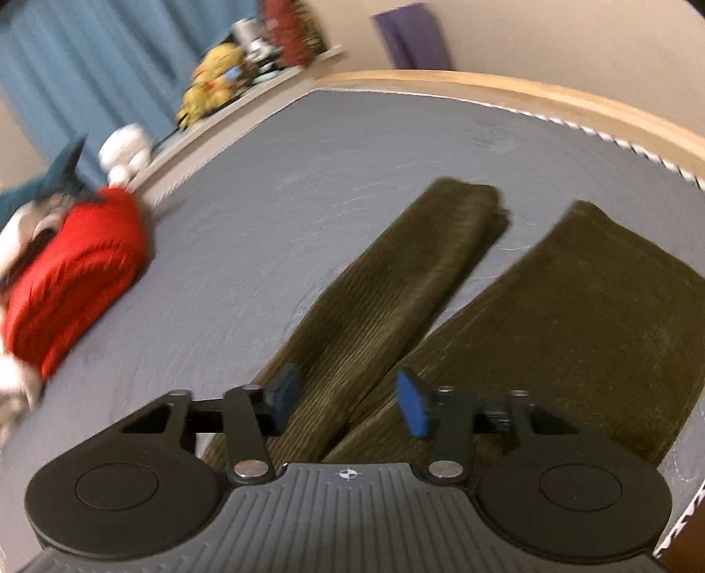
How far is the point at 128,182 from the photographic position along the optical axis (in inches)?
41.46

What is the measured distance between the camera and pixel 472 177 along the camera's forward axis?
42.8 cm

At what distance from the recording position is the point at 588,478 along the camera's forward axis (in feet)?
0.14

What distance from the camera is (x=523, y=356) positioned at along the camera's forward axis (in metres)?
0.25

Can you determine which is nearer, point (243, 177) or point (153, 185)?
point (243, 177)

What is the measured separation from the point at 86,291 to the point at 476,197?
0.90 metres

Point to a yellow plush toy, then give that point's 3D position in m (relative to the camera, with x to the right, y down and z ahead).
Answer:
[211, 83], at (-0.580, -0.898, 1.118)

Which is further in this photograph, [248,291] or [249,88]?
[249,88]

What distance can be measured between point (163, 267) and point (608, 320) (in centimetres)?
83.8

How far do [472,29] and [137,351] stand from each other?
4.139 feet

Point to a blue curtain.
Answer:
[88,66]

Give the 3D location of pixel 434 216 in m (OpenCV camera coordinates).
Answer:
(0.103, -0.094, 0.381)

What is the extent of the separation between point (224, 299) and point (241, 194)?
0.37 metres

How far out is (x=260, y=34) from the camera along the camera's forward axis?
113.4 centimetres

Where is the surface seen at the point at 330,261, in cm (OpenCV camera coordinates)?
(-2.4, -4.5, 44.4)

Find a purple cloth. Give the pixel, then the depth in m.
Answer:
(409,39), 0.843 m

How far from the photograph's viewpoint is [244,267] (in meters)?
0.53

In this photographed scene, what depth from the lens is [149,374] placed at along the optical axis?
1.559 feet

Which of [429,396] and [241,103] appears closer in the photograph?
[429,396]

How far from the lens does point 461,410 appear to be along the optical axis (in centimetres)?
8.6
